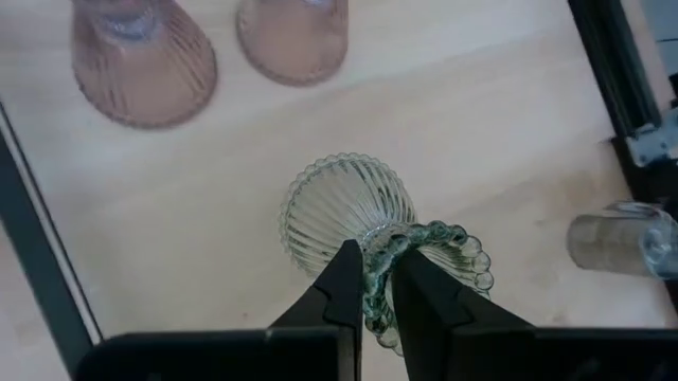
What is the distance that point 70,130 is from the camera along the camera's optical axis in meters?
0.167

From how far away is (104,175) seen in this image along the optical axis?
0.559 ft

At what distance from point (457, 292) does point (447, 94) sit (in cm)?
20.1

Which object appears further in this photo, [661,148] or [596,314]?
[661,148]

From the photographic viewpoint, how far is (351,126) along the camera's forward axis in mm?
216

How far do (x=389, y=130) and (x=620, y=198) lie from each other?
0.486 meters

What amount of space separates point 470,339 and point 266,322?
15.8 cm

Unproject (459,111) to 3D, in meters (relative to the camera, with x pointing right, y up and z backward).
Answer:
(0.084, 0.059, -0.245)

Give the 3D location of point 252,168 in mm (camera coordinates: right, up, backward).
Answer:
(-50, 14, -194)

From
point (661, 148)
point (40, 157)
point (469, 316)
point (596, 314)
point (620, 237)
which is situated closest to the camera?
point (469, 316)

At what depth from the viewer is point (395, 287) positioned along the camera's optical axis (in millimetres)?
95

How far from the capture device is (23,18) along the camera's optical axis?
0.164 m

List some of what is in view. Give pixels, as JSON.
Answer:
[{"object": "green holder", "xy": [344, 216]}]

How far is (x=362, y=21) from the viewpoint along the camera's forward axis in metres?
0.226

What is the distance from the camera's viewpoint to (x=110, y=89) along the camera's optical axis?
0.155m

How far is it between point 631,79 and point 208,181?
0.628 metres

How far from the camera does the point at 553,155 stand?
0.272 m

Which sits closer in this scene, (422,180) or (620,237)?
(422,180)
